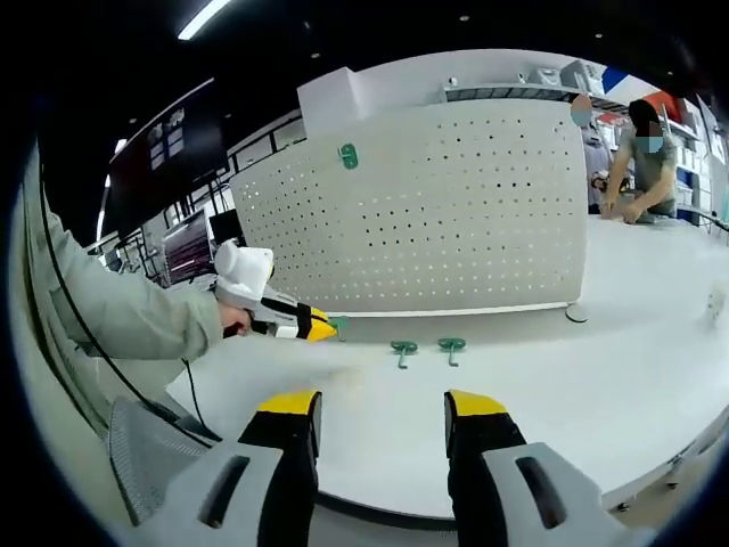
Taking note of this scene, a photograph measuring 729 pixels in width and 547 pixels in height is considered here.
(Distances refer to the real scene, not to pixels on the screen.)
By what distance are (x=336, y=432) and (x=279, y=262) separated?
38.6cm

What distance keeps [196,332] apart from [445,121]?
445 millimetres

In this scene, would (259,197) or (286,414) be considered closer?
(286,414)

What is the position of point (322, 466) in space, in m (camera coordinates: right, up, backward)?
(-0.063, -0.215, -0.212)

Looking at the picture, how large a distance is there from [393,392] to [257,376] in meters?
0.256

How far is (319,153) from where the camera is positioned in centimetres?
37.6

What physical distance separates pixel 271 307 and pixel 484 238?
1.115 feet

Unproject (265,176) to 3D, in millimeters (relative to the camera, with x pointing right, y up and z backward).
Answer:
(-231, 215, -427)

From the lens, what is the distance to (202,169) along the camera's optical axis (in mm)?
515

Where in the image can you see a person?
(649, 158)

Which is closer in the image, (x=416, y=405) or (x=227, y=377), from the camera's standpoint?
(x=416, y=405)

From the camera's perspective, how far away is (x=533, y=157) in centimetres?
27.9

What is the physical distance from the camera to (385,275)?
17.71 inches

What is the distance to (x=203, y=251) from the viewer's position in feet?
2.135

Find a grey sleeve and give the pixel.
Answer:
(125, 313)

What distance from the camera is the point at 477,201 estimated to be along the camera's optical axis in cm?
34.1

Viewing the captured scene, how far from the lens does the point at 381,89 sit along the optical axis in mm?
2215

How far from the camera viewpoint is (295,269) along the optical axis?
0.510 meters

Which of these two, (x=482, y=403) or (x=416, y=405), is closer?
(x=482, y=403)

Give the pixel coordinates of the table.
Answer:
(592, 376)
